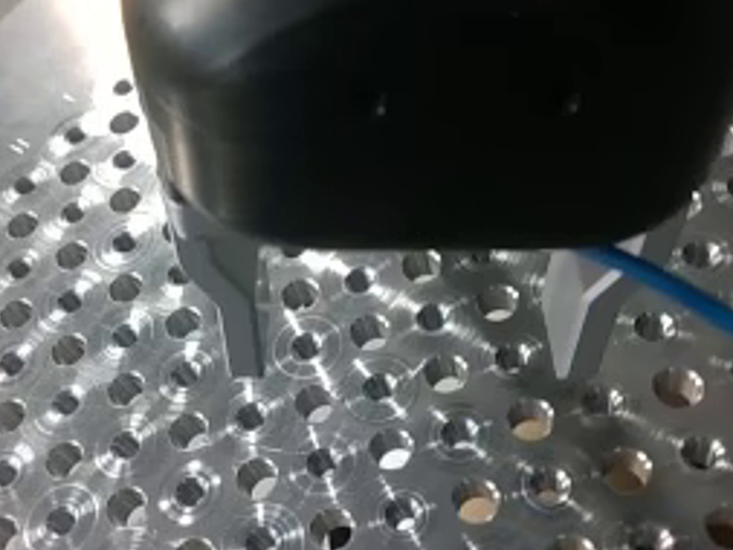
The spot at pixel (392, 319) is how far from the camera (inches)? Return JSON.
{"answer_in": 7.6}
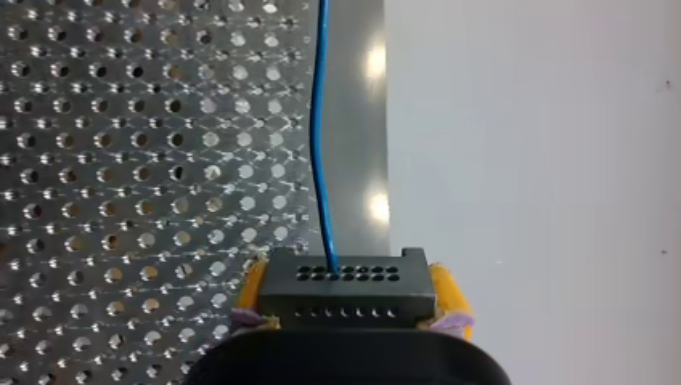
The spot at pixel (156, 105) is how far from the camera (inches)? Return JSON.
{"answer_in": 11.3}
